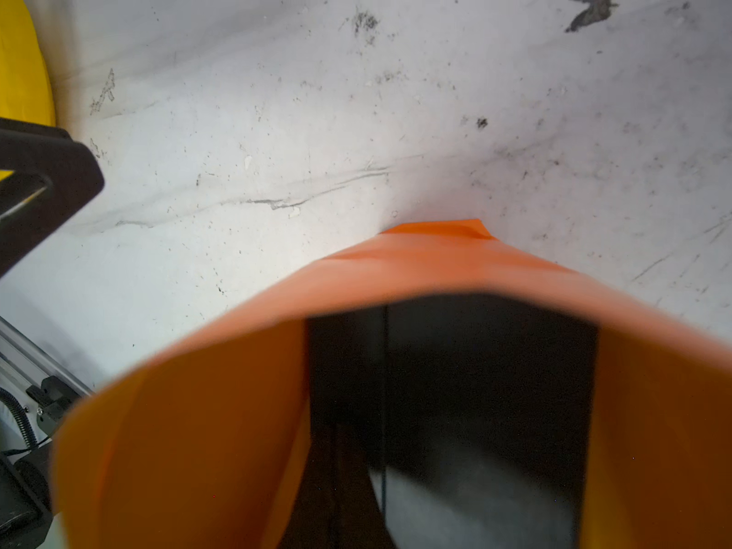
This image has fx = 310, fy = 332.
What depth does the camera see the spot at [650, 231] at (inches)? 7.4 inches
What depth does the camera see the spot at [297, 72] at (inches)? 8.5 inches
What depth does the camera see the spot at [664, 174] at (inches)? 7.2 inches
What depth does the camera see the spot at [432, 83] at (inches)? 7.8 inches
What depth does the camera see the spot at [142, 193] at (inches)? 10.4 inches
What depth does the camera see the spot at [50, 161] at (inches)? 3.2 inches
